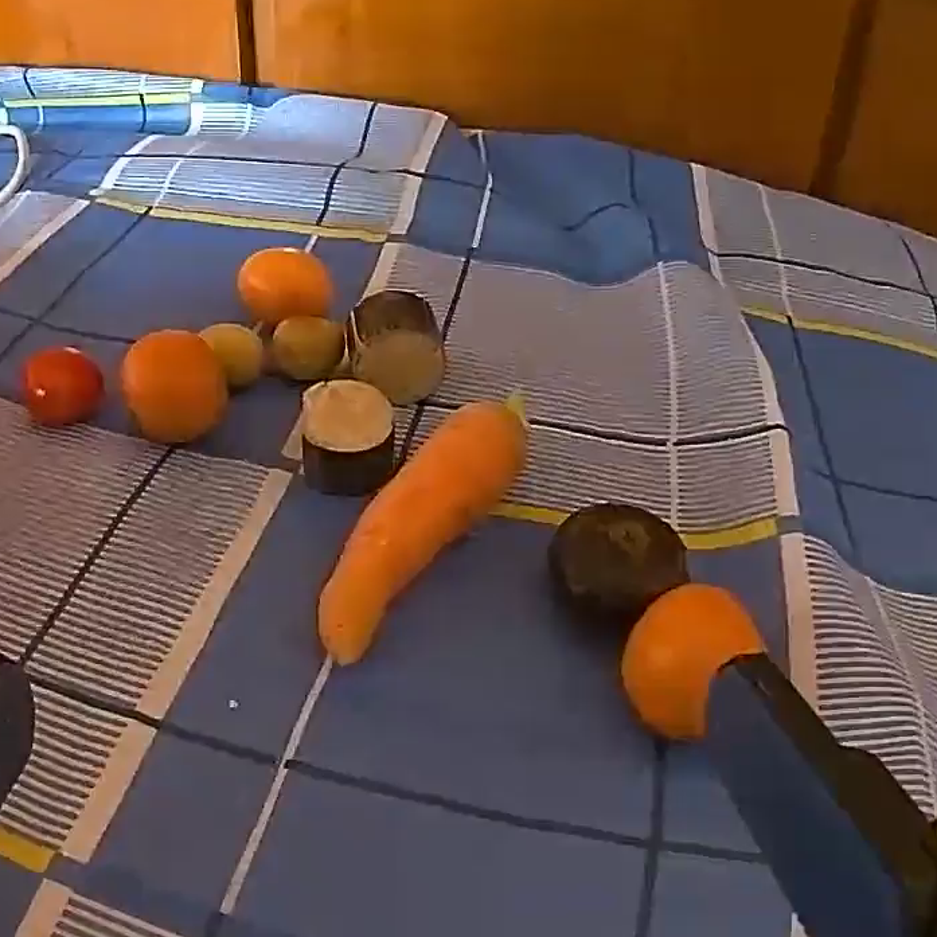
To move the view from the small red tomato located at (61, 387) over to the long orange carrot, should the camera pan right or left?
Right.
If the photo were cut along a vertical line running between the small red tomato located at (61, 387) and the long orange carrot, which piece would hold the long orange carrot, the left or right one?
Right.
